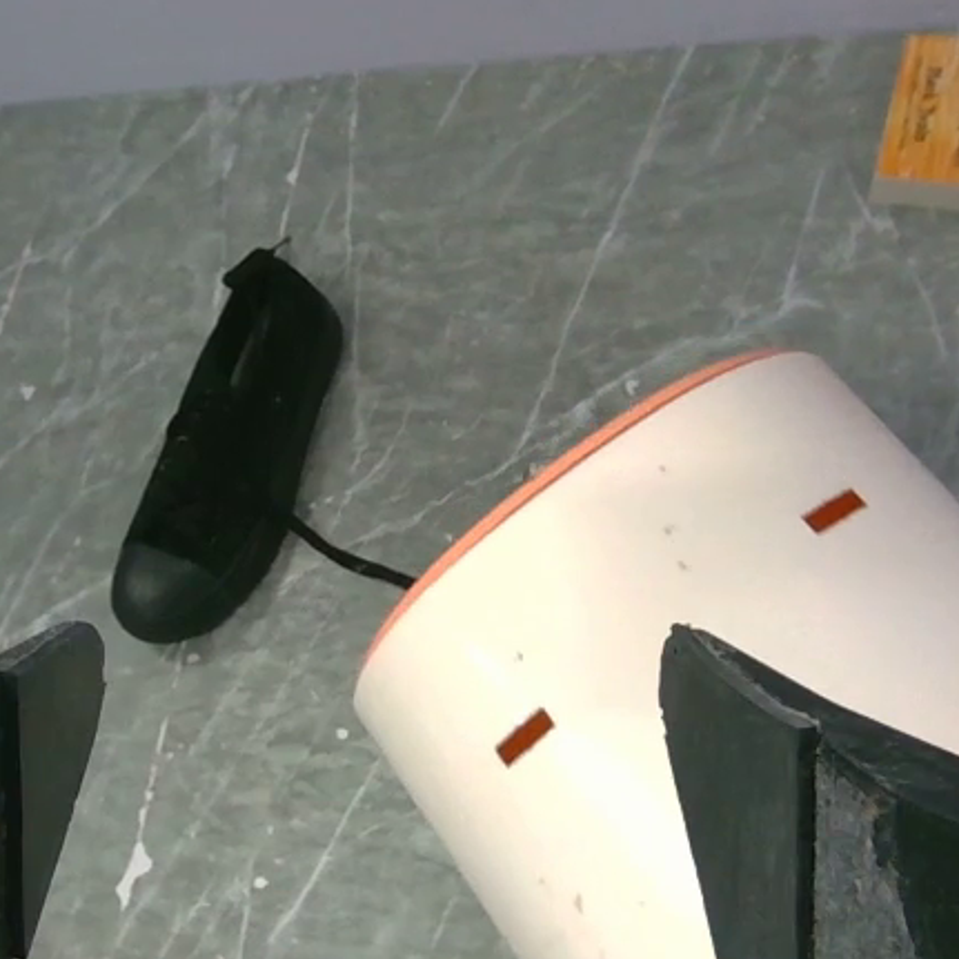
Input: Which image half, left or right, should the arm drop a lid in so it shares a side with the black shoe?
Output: left
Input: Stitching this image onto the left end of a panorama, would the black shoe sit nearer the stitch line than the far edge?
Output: no
